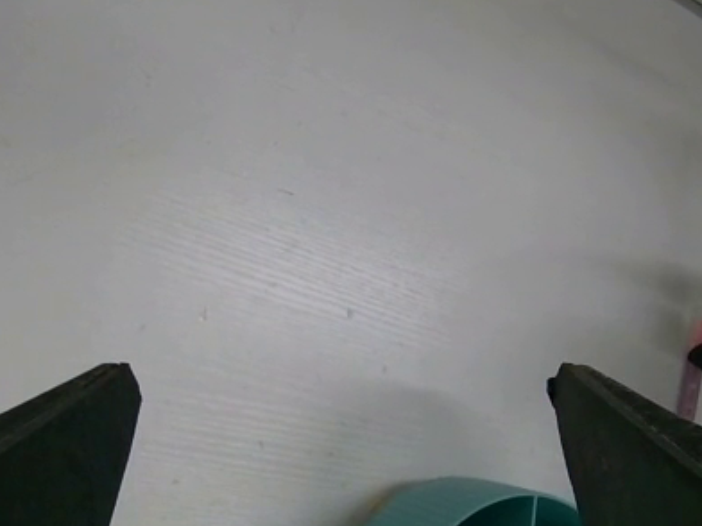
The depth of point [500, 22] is 51 cm.
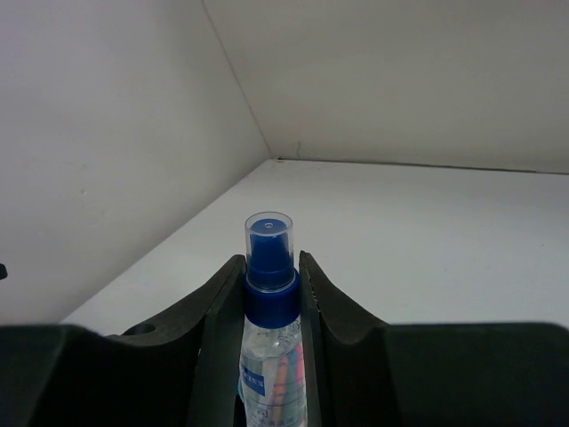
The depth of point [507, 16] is 46 cm.
